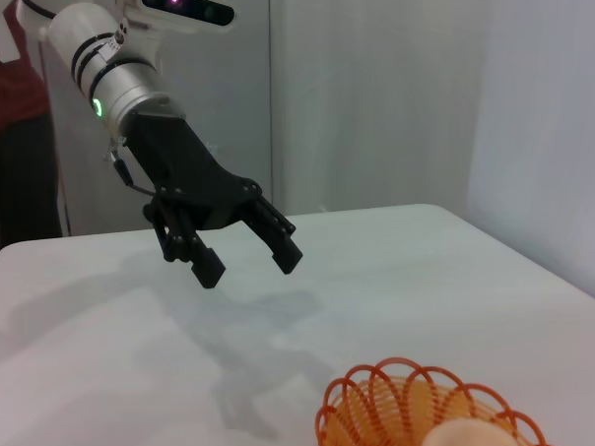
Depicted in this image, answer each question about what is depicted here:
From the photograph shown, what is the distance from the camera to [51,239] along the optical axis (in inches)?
28.59

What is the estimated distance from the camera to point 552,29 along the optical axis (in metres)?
0.696

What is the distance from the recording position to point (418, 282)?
2.212ft

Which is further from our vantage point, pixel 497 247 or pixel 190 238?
pixel 497 247

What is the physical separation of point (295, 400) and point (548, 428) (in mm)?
195

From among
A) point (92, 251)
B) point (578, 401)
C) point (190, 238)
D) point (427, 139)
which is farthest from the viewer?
point (427, 139)

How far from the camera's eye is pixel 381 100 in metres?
1.121

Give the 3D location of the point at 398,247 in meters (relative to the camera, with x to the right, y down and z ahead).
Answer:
(0.129, 0.031, 0.760)

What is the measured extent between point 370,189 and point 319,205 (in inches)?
12.81

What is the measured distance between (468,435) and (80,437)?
264 mm

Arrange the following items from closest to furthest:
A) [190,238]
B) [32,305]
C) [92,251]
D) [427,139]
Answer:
[190,238], [32,305], [92,251], [427,139]

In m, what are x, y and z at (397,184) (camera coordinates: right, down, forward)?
(0.185, -0.071, 1.099)

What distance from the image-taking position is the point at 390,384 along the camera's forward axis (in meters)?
0.411

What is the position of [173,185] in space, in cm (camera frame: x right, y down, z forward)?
(-8.6, -2.6, 41.5)

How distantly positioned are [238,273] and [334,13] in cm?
81.2

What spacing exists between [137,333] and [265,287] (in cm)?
14.9

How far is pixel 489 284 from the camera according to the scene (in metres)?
0.681

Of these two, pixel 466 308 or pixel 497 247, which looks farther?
pixel 497 247

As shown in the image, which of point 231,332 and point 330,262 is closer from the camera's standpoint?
point 231,332

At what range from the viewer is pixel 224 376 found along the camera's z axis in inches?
19.48

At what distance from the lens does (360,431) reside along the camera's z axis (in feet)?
1.279

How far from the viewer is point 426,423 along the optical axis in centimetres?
40.1

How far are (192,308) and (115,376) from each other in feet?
0.395
